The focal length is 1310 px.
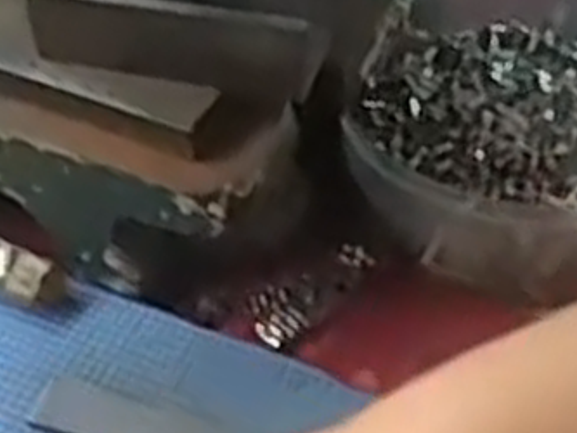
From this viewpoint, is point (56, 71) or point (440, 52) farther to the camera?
point (440, 52)

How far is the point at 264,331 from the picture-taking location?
443 millimetres

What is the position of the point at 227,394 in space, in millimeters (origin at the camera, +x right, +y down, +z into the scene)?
(-19, 57, 421)

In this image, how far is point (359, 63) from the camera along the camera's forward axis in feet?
1.493

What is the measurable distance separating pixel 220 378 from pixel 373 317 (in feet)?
0.190

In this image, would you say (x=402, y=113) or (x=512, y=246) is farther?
(x=402, y=113)

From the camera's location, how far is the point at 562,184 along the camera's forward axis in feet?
1.491

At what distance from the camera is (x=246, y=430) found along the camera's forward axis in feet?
1.342

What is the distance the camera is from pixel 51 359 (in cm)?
43.0

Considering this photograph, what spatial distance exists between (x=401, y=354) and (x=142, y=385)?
86mm

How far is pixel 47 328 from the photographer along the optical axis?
0.439 meters

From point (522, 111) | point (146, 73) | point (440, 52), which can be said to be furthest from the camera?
point (440, 52)

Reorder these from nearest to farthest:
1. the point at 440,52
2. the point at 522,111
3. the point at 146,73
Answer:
1. the point at 146,73
2. the point at 522,111
3. the point at 440,52

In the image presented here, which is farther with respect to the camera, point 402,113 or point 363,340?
point 402,113

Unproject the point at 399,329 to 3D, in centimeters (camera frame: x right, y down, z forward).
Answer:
(3.7, 3.8, 44.4)

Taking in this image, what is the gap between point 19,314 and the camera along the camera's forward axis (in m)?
0.442

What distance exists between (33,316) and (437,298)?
0.137 m

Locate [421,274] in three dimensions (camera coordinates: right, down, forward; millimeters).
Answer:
(46, 20, 458)

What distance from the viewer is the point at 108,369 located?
42.7 cm

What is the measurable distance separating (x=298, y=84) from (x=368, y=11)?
6.9 cm

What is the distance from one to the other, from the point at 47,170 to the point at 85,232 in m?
0.029

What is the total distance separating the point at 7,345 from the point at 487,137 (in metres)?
0.182

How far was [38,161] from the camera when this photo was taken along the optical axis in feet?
1.379
